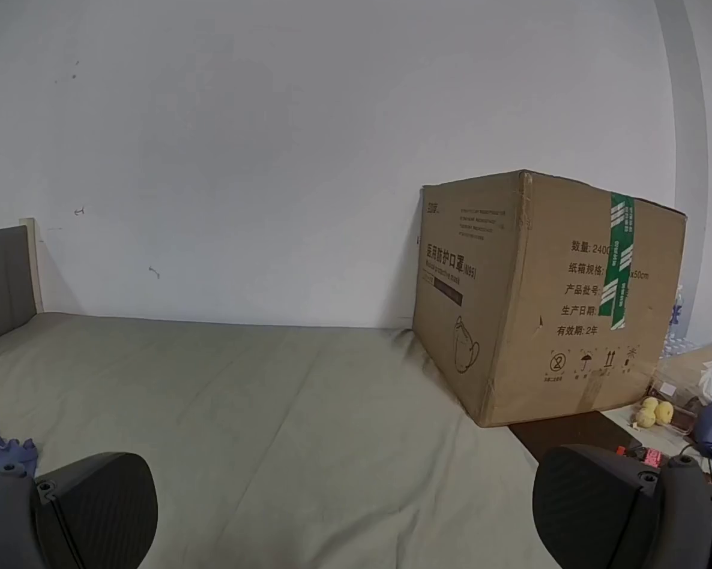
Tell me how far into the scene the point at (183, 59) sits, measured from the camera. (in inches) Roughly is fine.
36 in.

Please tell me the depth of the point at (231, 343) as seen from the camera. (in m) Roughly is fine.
0.96 m.

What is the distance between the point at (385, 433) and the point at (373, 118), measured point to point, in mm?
944 mm.

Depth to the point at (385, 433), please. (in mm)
600 mm.

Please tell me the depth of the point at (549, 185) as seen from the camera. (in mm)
528 mm.

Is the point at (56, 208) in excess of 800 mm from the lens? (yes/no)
Yes.

